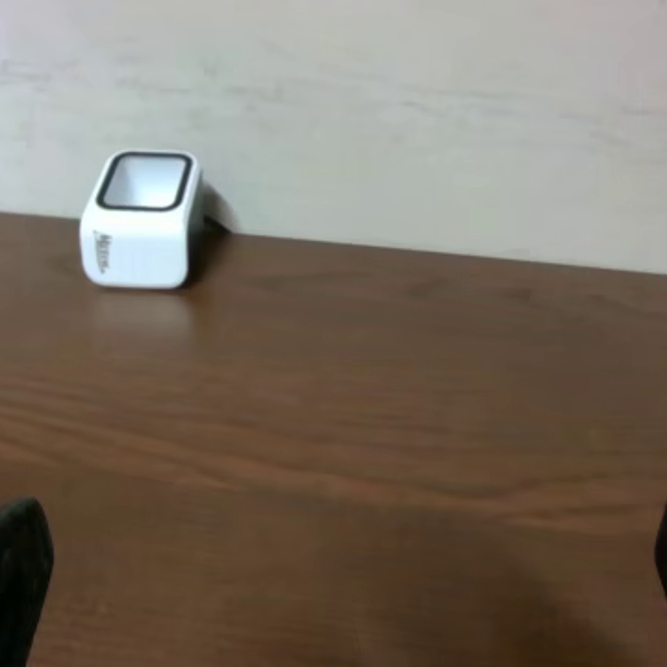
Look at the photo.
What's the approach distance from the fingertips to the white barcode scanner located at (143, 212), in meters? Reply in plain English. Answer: Looking down the gripper's axis, the fingertips are behind the white barcode scanner located at (143, 212) by 0.410 m.
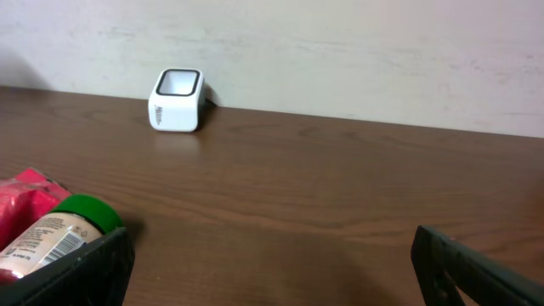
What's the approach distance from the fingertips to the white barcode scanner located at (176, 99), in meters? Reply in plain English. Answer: Looking down the gripper's axis, the fingertips are behind the white barcode scanner located at (176, 99) by 0.404 m.
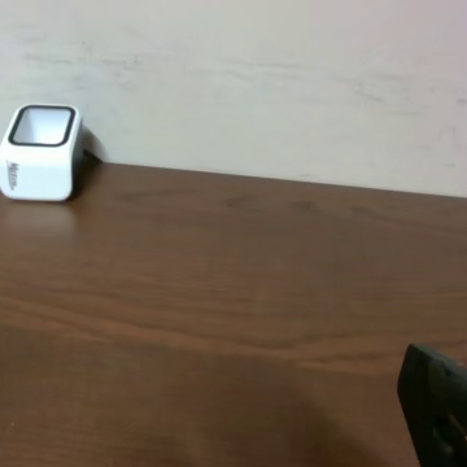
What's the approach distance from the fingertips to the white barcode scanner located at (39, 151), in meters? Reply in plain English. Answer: Looking down the gripper's axis, the fingertips are behind the white barcode scanner located at (39, 151) by 0.404 m.
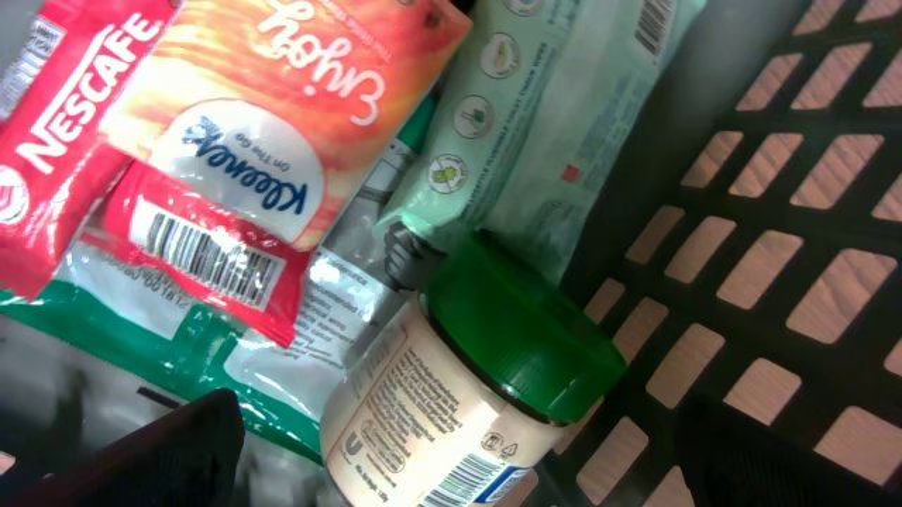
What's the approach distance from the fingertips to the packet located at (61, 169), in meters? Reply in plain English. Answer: Looking down the gripper's axis, the fingertips are behind the packet located at (61, 169) by 0.034 m.
